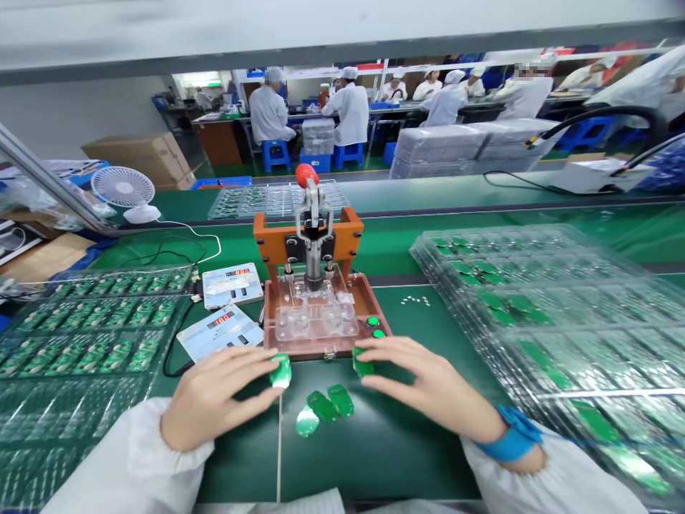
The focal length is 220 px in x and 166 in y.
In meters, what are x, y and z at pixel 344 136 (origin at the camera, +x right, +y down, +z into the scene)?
(0.013, -2.098, 2.975)

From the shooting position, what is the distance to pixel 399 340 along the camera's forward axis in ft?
1.019

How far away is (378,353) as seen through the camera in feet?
0.930

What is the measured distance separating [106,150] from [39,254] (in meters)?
1.525

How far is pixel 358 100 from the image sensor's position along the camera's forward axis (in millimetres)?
2528

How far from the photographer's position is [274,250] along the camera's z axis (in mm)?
263

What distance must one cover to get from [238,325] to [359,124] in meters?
3.406

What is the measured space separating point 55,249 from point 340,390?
0.919m

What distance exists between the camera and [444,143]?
1.856 meters

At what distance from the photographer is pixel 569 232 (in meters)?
0.646

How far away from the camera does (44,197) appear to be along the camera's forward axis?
508mm

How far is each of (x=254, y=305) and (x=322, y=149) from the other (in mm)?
3174

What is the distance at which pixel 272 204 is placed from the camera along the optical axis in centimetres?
79.4

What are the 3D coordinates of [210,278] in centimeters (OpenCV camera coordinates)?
(-28.7, 6.3, 44.1)

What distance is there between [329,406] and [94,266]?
84.2cm

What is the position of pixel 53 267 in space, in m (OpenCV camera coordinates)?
(-0.833, 0.043, 0.492)

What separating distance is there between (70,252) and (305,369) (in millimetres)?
851

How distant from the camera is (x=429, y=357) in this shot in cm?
27.3
